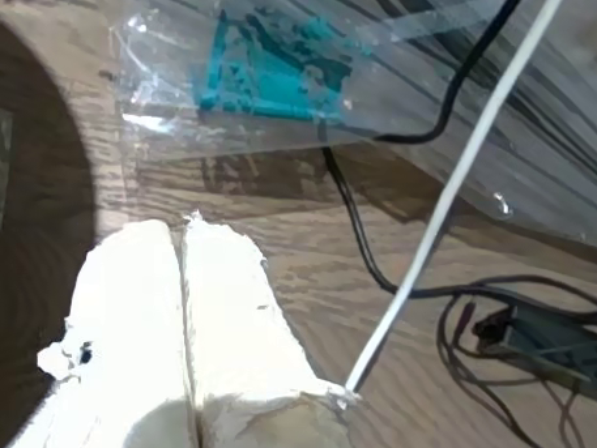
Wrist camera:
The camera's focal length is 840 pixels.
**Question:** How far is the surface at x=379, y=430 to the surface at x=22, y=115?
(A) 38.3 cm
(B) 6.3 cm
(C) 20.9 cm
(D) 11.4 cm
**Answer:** A

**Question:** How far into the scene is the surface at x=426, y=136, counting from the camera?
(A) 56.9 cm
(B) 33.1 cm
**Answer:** A

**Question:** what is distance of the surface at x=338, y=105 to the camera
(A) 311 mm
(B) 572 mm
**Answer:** B

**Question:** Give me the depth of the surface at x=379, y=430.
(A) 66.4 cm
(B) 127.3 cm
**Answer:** A

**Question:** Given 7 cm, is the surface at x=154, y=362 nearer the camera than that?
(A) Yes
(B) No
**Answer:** B

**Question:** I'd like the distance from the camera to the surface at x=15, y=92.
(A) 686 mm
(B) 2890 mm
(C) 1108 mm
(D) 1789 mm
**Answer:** A

